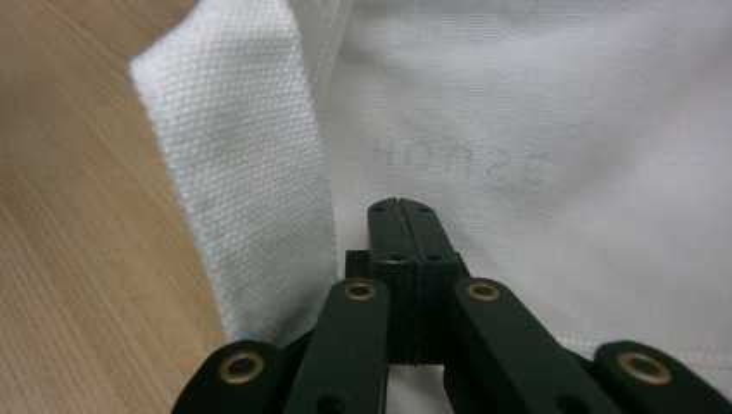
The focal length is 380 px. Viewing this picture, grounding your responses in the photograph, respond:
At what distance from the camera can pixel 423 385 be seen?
80 millimetres

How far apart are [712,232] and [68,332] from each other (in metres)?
0.18

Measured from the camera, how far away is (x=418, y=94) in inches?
4.86

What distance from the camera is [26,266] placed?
0.11m

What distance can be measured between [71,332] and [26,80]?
125mm

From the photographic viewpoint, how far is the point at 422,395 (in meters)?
0.08

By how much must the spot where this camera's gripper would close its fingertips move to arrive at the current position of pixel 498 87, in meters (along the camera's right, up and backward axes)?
(0.033, 0.044, -0.004)

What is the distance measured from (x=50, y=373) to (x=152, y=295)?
29mm

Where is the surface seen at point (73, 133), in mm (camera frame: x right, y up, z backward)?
(-113, 28, -144)

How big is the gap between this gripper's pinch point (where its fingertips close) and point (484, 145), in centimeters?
3.9

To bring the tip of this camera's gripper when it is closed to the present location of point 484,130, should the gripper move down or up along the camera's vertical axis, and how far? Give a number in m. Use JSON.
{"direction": "up", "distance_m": 0.031}

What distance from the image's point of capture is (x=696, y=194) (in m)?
0.11

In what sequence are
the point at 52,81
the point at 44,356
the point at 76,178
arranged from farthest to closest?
the point at 52,81
the point at 76,178
the point at 44,356

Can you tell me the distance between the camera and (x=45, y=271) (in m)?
0.11

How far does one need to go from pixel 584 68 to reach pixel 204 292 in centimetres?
13.0

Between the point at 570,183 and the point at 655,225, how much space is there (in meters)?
0.03

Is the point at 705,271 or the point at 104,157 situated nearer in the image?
the point at 705,271

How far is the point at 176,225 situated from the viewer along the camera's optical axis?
12.1cm

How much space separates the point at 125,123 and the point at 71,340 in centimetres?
8.4

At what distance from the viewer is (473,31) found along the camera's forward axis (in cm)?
11.8

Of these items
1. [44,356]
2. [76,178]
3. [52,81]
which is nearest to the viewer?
[44,356]

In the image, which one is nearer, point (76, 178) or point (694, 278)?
point (694, 278)

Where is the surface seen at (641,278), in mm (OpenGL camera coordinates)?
(79, -21, -106)

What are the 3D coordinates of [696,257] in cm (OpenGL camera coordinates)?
(9.2, -1.4, -10.3)

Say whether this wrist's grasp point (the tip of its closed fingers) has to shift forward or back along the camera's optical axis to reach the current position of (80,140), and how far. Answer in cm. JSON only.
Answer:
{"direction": "forward", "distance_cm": 2.9}

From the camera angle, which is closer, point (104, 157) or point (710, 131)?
point (710, 131)

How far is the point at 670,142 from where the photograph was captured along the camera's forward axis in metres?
0.11
